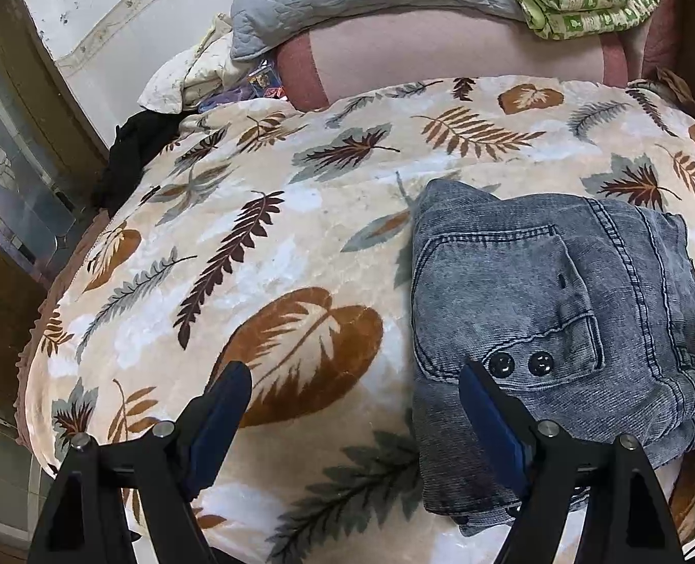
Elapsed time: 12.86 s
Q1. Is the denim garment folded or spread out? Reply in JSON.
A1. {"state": "folded"}

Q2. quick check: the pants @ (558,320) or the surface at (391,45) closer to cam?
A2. pants @ (558,320)

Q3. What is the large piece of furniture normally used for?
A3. Sleeping or resting

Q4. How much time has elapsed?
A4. The elapsed time is 12.86 s.

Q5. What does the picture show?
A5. Two black grippers reach over a bed with a leaf-patterned cover, where a folded grey denim garment lies on the right.

